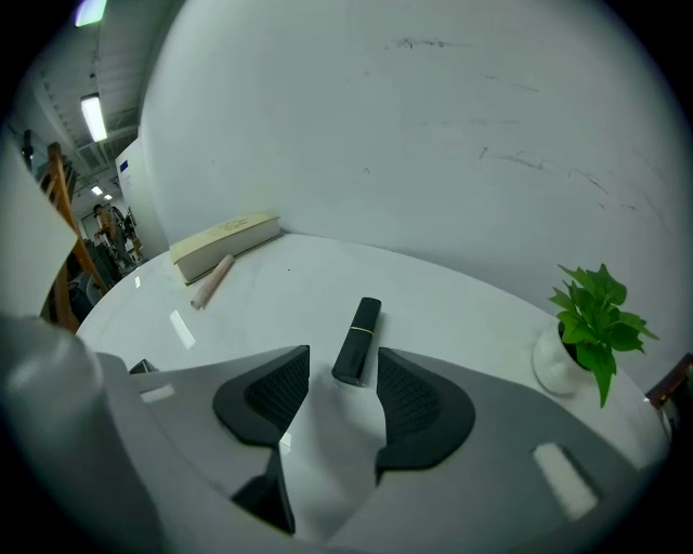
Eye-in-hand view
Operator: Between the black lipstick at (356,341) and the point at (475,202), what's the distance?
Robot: It comes to 22.7 centimeters.
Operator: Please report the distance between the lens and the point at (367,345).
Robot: 11.5 centimeters from the camera.
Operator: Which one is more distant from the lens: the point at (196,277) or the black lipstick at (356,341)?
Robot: I think the point at (196,277).
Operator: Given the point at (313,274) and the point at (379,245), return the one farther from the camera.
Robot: The point at (379,245) is the farther one.
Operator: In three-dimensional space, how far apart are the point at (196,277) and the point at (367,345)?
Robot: The distance is about 29.8 centimeters.
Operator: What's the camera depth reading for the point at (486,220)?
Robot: It's roughly 18.0 centimeters from the lens.
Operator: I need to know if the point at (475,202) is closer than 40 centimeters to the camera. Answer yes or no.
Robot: Yes
